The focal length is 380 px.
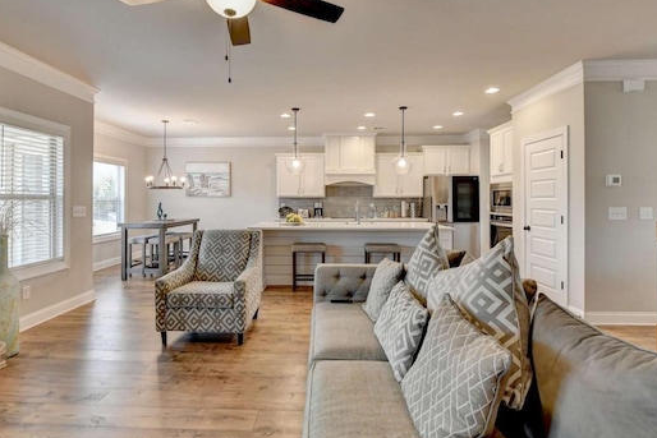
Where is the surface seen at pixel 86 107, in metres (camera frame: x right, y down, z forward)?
(-2.87, -1.32, 4.24)

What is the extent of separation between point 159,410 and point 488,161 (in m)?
6.58

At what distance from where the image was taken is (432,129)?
7.09 metres

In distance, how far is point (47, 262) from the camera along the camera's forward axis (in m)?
3.72

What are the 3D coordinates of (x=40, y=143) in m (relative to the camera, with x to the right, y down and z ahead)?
(-2.90, -0.76, 3.59)

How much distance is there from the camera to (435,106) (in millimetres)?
5351

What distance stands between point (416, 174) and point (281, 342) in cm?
503

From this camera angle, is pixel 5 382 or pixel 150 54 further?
pixel 150 54

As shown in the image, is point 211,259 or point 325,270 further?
point 211,259

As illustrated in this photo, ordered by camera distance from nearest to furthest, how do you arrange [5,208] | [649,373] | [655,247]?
1. [649,373]
2. [5,208]
3. [655,247]

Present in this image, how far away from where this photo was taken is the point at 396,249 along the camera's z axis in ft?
15.5

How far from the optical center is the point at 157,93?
448cm

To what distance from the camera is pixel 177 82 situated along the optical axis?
159 inches

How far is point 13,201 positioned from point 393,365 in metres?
3.65

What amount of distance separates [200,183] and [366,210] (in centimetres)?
348

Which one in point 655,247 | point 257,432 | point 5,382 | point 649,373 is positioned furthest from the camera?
point 655,247

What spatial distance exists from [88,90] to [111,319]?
263 centimetres

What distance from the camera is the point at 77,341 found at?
10.4 feet

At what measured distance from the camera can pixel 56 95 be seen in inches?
148

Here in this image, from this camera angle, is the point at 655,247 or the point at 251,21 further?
the point at 655,247

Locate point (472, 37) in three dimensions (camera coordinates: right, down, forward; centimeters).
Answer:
(115, -146, 305)

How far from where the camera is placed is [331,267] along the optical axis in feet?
9.86

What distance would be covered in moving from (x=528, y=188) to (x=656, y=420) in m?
4.28
